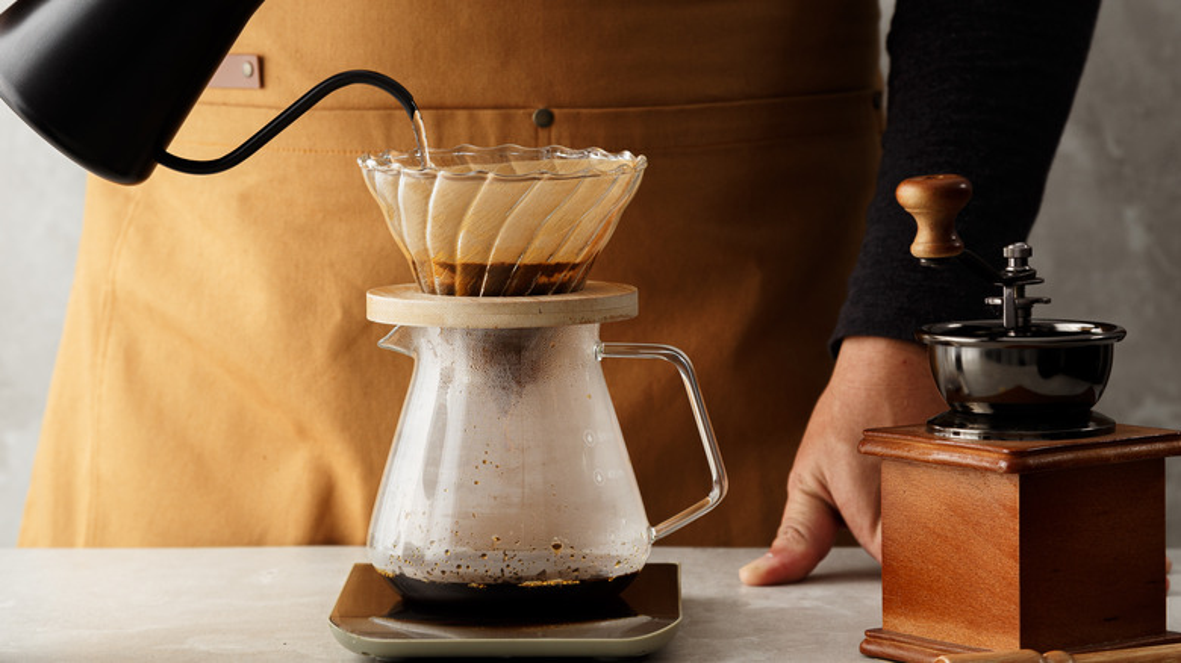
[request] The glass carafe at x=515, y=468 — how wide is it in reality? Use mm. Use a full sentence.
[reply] The glass carafe at x=515, y=468 is roughly 150 mm across.
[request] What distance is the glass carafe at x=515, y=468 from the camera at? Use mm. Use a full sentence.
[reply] The range from the camera to the glass carafe at x=515, y=468 is 801 mm.
